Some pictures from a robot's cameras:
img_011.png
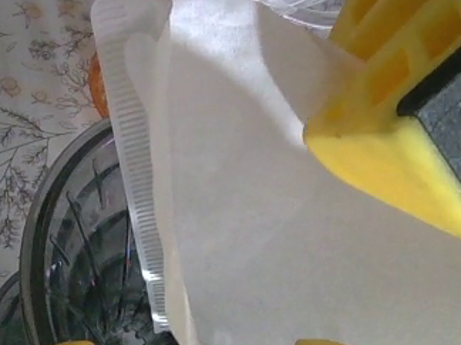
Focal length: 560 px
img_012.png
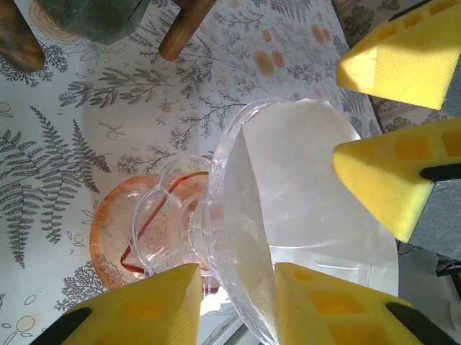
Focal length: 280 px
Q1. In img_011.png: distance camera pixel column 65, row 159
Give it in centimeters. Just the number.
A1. 13

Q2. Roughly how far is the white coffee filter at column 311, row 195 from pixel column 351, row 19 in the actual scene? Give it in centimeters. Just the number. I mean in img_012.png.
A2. 69

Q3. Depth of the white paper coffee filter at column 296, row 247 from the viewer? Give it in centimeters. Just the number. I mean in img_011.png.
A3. 13

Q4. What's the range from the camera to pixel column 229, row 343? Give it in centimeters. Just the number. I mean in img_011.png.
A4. 12

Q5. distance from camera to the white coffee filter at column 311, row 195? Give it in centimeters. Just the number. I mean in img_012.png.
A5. 15

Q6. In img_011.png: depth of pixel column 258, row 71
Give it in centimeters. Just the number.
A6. 12

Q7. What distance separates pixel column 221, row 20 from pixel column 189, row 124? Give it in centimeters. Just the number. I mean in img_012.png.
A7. 17

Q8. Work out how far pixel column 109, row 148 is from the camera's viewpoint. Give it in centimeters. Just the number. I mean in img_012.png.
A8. 23

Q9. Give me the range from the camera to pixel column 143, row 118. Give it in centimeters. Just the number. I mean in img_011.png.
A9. 12

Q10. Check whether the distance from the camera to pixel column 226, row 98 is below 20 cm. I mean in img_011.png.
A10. Yes

